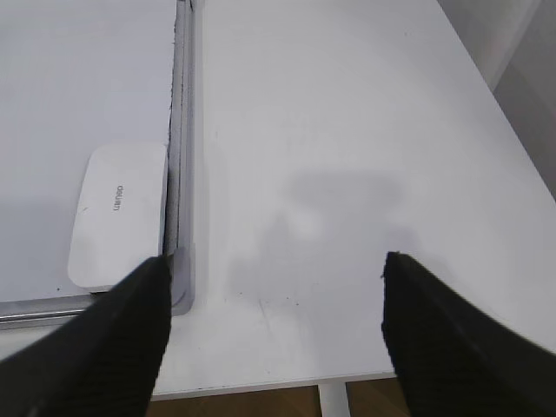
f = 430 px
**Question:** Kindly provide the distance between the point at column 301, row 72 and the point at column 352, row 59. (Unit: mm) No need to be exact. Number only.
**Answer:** 63

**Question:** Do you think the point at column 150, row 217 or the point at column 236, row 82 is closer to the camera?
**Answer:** point at column 150, row 217

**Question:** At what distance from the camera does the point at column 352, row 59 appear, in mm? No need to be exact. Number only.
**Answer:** 485

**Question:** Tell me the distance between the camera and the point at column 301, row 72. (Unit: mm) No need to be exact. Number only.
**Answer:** 470

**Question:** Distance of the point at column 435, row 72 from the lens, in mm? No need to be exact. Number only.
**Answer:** 473

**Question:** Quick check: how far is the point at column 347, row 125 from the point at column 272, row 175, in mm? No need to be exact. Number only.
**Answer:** 98

